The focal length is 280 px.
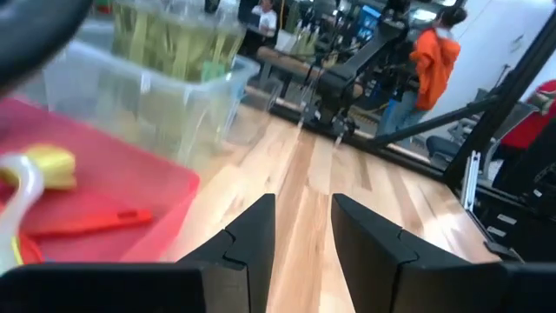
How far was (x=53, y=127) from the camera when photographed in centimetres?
30.5

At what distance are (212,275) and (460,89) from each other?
4.930 m

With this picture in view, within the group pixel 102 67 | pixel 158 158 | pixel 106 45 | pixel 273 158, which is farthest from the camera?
pixel 273 158

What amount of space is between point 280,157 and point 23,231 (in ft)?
1.285

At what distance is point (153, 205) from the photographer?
0.314 m

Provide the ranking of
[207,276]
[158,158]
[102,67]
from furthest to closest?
1. [158,158]
2. [102,67]
3. [207,276]

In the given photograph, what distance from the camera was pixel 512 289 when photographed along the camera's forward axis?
0.117ft

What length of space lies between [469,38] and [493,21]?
12.64 inches

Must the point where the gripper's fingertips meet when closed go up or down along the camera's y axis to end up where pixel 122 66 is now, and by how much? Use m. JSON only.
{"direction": "up", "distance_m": 0.102}

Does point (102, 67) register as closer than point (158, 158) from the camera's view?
Yes

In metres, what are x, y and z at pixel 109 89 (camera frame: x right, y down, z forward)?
(-0.168, -0.069, 0.274)

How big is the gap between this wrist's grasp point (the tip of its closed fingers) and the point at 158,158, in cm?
23.0

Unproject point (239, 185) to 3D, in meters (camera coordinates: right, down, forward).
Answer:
(-0.061, 0.040, 0.427)

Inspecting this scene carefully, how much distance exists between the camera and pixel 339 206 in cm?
9.5

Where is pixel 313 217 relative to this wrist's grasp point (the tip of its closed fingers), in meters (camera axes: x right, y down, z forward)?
(0.039, 0.067, 0.306)

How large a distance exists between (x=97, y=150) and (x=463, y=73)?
15.763 ft

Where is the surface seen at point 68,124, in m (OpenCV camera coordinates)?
(-0.229, -0.037, 0.301)

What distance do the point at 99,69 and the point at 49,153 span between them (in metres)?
0.104

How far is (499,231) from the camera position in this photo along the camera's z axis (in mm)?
746

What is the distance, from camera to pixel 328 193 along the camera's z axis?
49.5 cm

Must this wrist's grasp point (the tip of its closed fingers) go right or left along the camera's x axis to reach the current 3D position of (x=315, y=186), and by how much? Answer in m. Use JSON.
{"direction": "right", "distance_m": 0.054}

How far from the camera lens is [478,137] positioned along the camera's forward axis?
68.5cm

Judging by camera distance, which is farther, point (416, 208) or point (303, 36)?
point (303, 36)

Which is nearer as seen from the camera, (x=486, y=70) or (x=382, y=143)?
(x=382, y=143)

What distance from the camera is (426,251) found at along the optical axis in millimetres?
62

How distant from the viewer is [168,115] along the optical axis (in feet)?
0.928
